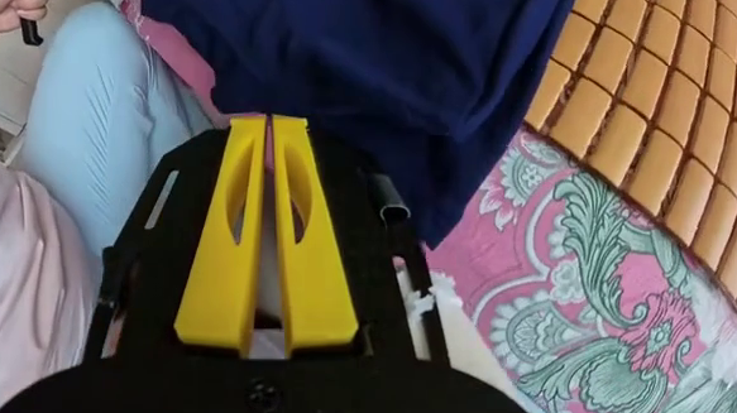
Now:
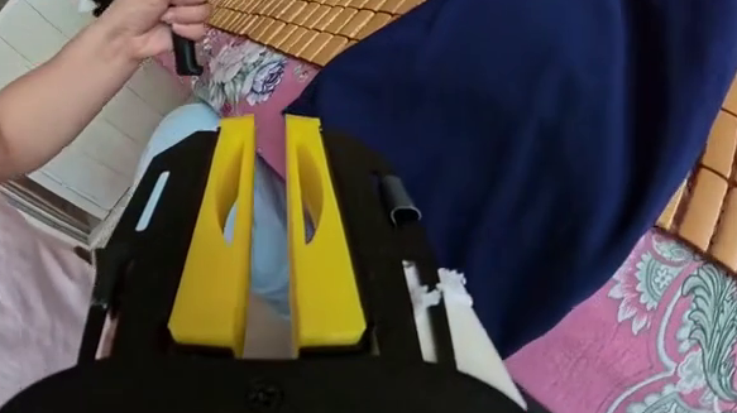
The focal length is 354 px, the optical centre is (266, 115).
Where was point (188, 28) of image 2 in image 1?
moved
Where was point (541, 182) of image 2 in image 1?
[406, 69]
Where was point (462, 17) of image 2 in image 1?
out of view
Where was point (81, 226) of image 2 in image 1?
out of view
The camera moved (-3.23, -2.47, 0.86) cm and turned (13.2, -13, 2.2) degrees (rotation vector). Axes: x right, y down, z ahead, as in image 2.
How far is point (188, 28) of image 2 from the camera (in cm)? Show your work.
In image 1: it moved, so can't triangulate
Depth by eye ≈ 31.5 cm
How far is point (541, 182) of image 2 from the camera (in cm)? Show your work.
In image 1: (406, 69)
Lens distortion: too large to triangulate
Depth by eye ≈ 15.8 cm
